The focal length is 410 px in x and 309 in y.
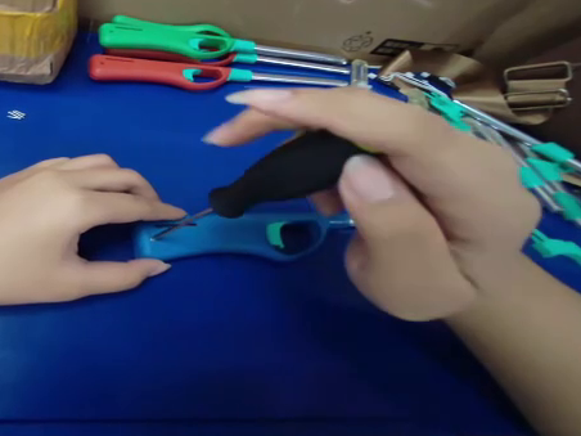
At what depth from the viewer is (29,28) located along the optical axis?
0.202m

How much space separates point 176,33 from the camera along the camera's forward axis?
1.120ft

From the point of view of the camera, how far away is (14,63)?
0.750ft

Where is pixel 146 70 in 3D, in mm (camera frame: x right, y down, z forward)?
(-109, -161, 319)

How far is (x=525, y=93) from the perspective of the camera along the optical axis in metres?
0.482

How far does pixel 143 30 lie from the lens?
320 mm

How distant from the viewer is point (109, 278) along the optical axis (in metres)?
0.212

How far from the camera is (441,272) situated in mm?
158

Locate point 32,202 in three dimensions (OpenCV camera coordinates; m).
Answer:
(-0.114, -0.003, 0.173)

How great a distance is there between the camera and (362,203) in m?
0.143

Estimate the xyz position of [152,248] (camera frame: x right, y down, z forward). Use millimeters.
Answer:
(-76, 27, 247)

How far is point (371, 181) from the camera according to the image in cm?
14.1
